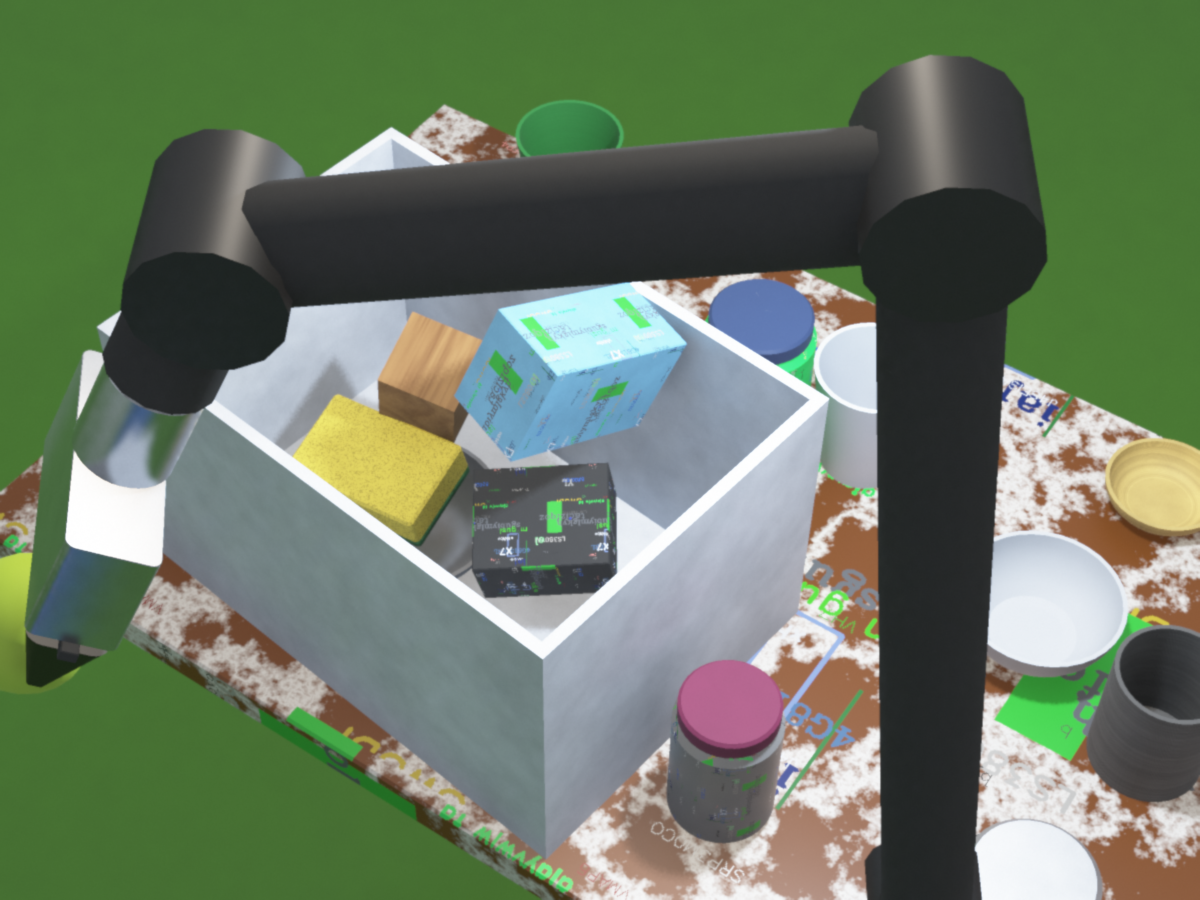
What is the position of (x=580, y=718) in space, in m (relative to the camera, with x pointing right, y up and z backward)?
(-0.012, -0.159, -1.199)

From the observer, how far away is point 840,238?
2.365ft

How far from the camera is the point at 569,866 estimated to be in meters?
1.274

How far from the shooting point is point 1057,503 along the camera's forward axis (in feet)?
4.834

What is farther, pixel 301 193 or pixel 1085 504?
pixel 1085 504

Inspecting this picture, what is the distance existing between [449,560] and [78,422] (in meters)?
0.581

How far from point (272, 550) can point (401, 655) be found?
0.116m

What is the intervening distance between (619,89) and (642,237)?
2194 millimetres

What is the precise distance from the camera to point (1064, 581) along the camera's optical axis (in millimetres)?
1406

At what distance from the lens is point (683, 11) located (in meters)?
3.007

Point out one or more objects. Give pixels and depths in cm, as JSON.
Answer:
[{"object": "bowl", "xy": [1156, 486], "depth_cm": 148.0}]

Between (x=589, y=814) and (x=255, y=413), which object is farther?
(x=255, y=413)

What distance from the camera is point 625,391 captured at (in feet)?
4.179

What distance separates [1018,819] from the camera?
1.263 metres

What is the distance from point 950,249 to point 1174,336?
6.473 feet

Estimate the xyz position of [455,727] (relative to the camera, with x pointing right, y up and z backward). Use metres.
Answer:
(-0.090, -0.172, -1.253)

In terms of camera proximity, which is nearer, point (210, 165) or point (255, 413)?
point (210, 165)

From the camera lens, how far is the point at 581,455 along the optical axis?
1469 millimetres
